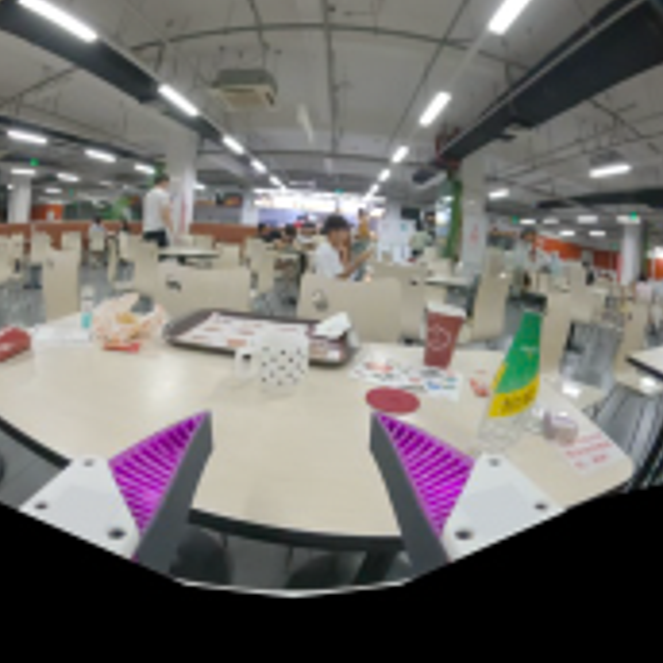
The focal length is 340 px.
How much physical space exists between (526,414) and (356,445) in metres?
0.220

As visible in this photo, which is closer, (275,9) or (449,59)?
(275,9)

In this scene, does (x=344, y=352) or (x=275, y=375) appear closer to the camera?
(x=275, y=375)

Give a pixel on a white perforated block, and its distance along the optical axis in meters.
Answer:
(279, 356), 0.525 meters

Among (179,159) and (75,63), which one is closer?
(75,63)

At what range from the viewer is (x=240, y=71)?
10.811 ft

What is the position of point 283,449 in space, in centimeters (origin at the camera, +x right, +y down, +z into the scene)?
(-5.4, 14.2, 38.4)

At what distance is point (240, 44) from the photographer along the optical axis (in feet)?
10.034

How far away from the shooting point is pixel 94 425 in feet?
1.106

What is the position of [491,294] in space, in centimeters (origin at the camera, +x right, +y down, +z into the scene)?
(111.5, -22.2, 213.9)

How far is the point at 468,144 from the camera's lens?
15.574 feet

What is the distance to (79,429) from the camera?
12.57 inches

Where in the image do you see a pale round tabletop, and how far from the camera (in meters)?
[248, 441], 0.389 meters

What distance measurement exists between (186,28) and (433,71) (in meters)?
3.306

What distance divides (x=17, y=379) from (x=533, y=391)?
75.6cm

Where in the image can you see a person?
(325, 260)

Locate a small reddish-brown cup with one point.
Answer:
(445, 337)

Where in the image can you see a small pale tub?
(86, 314)

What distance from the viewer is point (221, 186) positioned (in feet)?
23.902

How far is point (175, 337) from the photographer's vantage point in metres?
0.683

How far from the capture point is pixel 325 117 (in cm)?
531.7

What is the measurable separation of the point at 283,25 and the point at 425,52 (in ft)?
5.834
